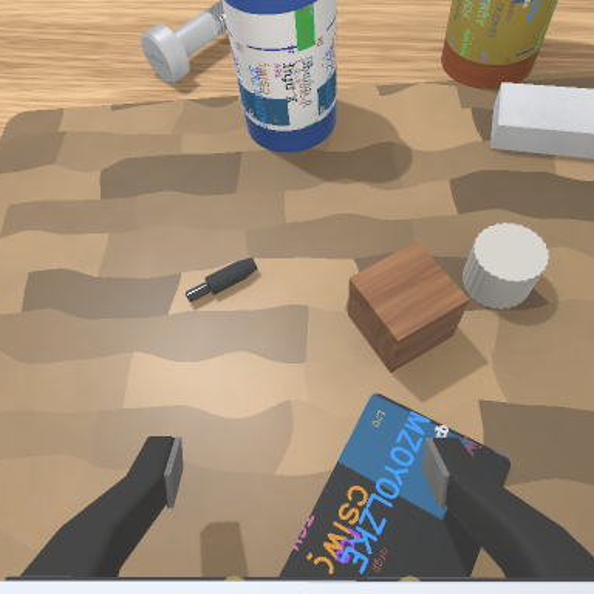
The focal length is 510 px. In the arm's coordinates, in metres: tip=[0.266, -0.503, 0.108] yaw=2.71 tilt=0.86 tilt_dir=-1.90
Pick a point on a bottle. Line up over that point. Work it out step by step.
Bottle: pixel (285, 70)
Where the gripper would land if it went straight down: (308, 473)
Offset right in the picture ≈ -0.002 m
Offset up in the picture ≈ 0.163 m
Picture right, in the arm's axes = (cos(yaw), sin(yaw)) = (cos(2.71), sin(2.71)) = (-0.908, 0.418)
Picture up, in the arm's axes = (-sin(yaw), cos(yaw)) = (-0.418, -0.908)
Move = offset right * picture right + offset up * picture up = -0.002 * (-0.908, 0.418) + 0.163 * (-0.418, -0.908) = (-0.066, -0.149) m
New position = tip + move = (0.266, -0.503) + (-0.066, -0.149) = (0.200, -0.652) m
Length of the move = sqrt((-0.066)^2 + (-0.149)^2) = 0.163 m
Lined up already (within 0.02 m)? 0.163 >= 0.02, so no
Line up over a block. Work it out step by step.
Block: pixel (406, 305)
Where the gripper would land if it went straight down: (308, 473)
Offset right in the picture ≈ 0.038 m
Offset up in the picture ≈ 0.052 m
Picture right, in the arm's axes = (cos(yaw), sin(yaw)) = (cos(2.71), sin(2.71)) = (-0.908, 0.418)
Picture up, in the arm's axes = (-sin(yaw), cos(yaw)) = (-0.418, -0.908)
Move = offset right * picture right + offset up * picture up = 0.038 * (-0.908, 0.418) + 0.052 * (-0.418, -0.908) = (-0.056, -0.031) m
New position = tip + move = (0.266, -0.503) + (-0.056, -0.031) = (0.210, -0.534) m
Length of the move = sqrt((-0.056)^2 + (-0.031)^2) = 0.064 m
Lined up already (within 0.02 m)? 0.064 >= 0.02, so no
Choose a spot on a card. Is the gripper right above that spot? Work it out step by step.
Card: pixel (389, 505)
Where the gripper would land if it went straight down: (308, 473)
Offset right in the picture ≈ 0.027 m
Offset up in the picture ≈ -0.012 m
Picture right, in the arm's axes = (cos(yaw), sin(yaw)) = (cos(2.71), sin(2.71)) = (-0.908, 0.418)
Picture up, in the arm's axes = (-sin(yaw), cos(yaw)) = (-0.418, -0.908)
Move = offset right * picture right + offset up * picture up = 0.027 * (-0.908, 0.418) + (-0.012) * (-0.418, -0.908) = (-0.019, 0.022) m
New position = tip + move = (0.266, -0.503) + (-0.019, 0.022) = (0.247, -0.481) m
Length of the move = sqrt((-0.019)^2 + 0.022^2) = 0.029 m
Lined up (within 0.02 m)? 0.029 >= 0.02, so no
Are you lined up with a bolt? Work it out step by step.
Bolt: pixel (181, 42)
Where the gripper would land if it went straight down: (308, 473)
Offset right in the picture ≈ -0.064 m
Offset up in the picture ≈ 0.237 m
Picture right, in the arm's axes = (cos(yaw), sin(yaw)) = (cos(2.71), sin(2.71)) = (-0.908, 0.418)
Picture up, in the arm's axes = (-sin(yaw), cos(yaw)) = (-0.418, -0.908)
Move = offset right * picture right + offset up * picture up = -0.064 * (-0.908, 0.418) + 0.237 * (-0.418, -0.908) = (-0.041, -0.242) m
New position = tip + move = (0.266, -0.503) + (-0.041, -0.242) = (0.225, -0.745) m
Length of the move = sqrt((-0.041)^2 + (-0.242)^2) = 0.245 m
Lined up (within 0.02 m)? 0.245 >= 0.02, so no
